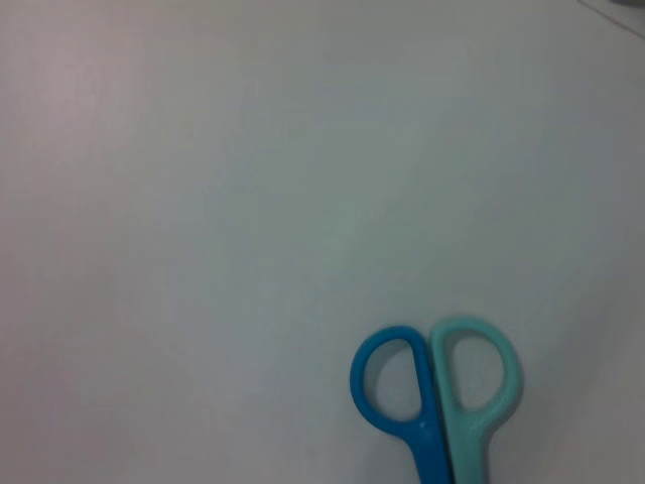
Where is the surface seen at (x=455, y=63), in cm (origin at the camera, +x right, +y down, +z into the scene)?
(4.7, -6.1, 20.8)

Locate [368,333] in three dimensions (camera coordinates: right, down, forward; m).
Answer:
(0.018, 0.030, 0.205)

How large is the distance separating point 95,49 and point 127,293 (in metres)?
0.088

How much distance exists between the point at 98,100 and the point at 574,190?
166 millimetres

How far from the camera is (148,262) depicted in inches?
8.47

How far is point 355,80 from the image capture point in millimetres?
211

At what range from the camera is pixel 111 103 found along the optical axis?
0.220 m

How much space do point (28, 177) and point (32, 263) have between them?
0.101 ft

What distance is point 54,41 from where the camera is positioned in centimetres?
22.4

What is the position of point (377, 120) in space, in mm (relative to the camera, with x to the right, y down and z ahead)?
(21, -42, 210)

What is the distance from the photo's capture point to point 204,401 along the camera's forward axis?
8.27 inches

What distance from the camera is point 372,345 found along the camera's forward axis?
0.655 feet

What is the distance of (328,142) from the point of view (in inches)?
8.30

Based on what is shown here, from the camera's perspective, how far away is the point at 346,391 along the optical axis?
20.5 cm

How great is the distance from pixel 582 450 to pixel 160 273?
0.150 meters

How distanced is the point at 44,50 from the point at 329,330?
0.144m

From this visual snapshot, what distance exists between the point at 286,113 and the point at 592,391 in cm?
13.5

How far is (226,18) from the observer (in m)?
0.218
